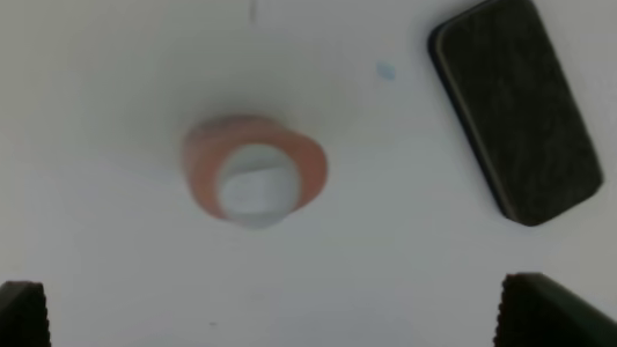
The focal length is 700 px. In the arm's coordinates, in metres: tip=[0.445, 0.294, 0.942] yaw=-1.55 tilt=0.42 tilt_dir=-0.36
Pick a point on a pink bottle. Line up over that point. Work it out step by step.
Pink bottle: at (252, 174)
Spot straight below the gripper: (184, 186)
Offset right in the picture: about 0.014 m
Offset up in the picture: about 0.014 m
Picture right, in the arm's axes = (cos(yaw), sin(yaw)) = (cos(-1.55), sin(-1.55)) = (0.021, -1.000)
Picture up, in the arm's axes = (-sin(yaw), cos(yaw)) = (1.000, 0.021)
Move = offset right * picture right + offset up * picture up = 0.014 * (0.021, -1.000) + 0.014 * (1.000, 0.021) = (0.014, -0.014) m
Goal = tip + move = (0.445, 0.294) + (0.014, -0.014) = (0.459, 0.280) m
Distance to move = sqrt(0.014^2 + (-0.014)^2) = 0.01980 m
Already lined up (within 0.02 m)? 0.01980 < 0.02, so yes
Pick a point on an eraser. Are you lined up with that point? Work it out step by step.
Eraser: at (519, 120)
Spot straight below the gripper: (184, 186)
Offset right in the picture: about 0.165 m
Offset up in the picture: about 0.030 m
Picture right, in the arm's axes = (cos(yaw), sin(yaw)) = (cos(-1.55), sin(-1.55)) = (0.021, -1.000)
Picture up, in the arm's axes = (-sin(yaw), cos(yaw)) = (1.000, 0.021)
Move = offset right * picture right + offset up * picture up = 0.165 * (0.021, -1.000) + 0.030 * (1.000, 0.021) = (0.033, -0.164) m
Goal = tip + move = (0.445, 0.294) + (0.033, -0.164) = (0.478, 0.130) m
Distance to move = sqrt(0.033^2 + (-0.164)^2) = 0.167 m
Lined up (within 0.02 m)? 0.167 >= 0.02, so no
